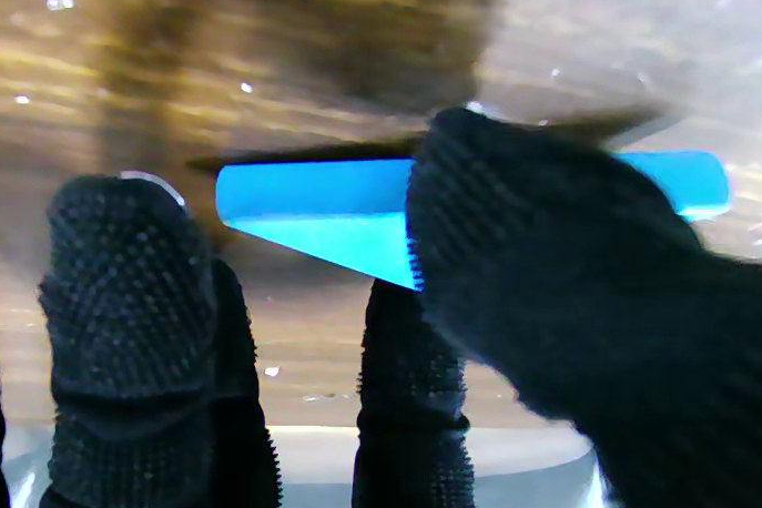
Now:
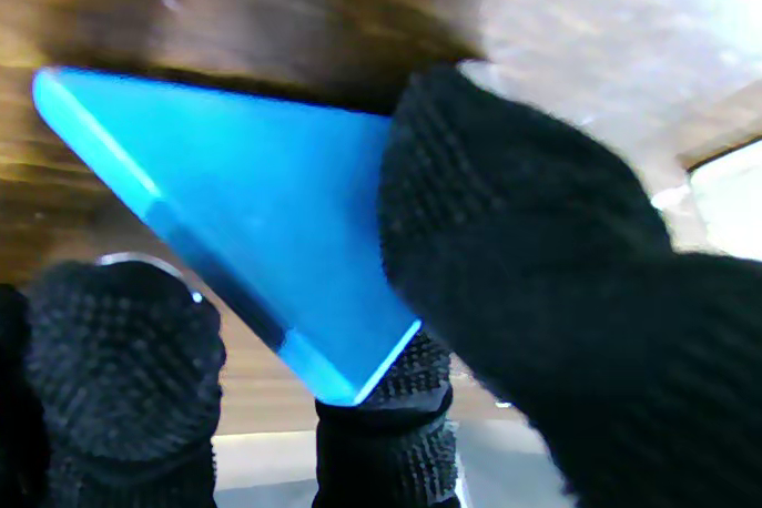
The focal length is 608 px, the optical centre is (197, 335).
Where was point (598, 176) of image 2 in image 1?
on the gripper
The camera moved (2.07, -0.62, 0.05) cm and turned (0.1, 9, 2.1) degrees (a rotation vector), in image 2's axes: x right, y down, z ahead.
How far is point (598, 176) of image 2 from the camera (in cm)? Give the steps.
Same point in image 1: it moves with the camera, so can't triangulate
Depth by eye ≈ 6.2 cm
